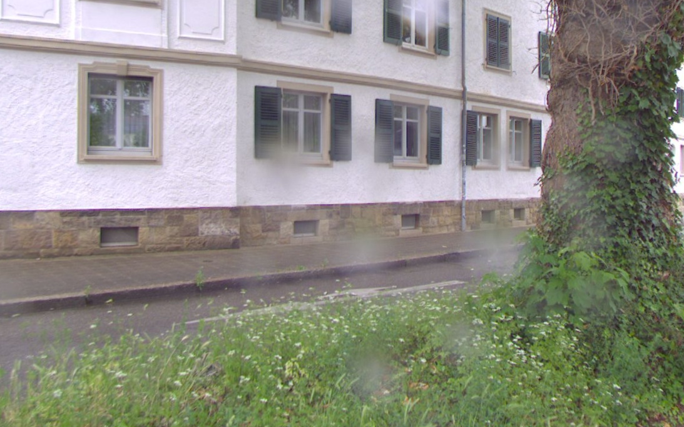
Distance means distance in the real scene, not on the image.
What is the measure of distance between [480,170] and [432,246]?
5559 millimetres

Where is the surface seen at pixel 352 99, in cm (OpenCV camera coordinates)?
(25, -265, 1474)

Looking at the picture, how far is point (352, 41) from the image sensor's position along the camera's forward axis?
1475 centimetres

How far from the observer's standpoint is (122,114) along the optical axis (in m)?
12.1

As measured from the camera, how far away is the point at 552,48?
16.4 feet

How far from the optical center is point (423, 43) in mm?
16777

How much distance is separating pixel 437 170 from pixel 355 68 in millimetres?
3788

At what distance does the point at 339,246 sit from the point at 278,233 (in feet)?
4.52

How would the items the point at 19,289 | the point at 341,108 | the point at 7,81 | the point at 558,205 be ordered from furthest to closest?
the point at 341,108, the point at 7,81, the point at 19,289, the point at 558,205

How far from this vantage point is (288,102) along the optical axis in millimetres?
14474

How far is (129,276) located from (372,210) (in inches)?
276

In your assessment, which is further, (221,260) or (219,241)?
(219,241)

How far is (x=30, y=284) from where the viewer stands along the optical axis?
888 centimetres

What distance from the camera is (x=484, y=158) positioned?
61.1 ft

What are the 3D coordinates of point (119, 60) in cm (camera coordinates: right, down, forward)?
(-424, -282, 1176)

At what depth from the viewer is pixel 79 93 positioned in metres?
11.6

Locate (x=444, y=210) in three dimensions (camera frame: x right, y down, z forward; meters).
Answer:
(2.81, -0.07, 17.08)

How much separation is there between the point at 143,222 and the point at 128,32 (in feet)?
11.6

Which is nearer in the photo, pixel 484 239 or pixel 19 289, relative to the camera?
pixel 19 289

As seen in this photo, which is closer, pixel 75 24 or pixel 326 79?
pixel 75 24

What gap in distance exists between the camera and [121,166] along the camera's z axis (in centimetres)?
1198

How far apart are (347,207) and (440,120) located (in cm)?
404

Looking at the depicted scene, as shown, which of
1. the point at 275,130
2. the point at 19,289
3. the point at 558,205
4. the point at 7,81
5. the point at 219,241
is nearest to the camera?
the point at 558,205
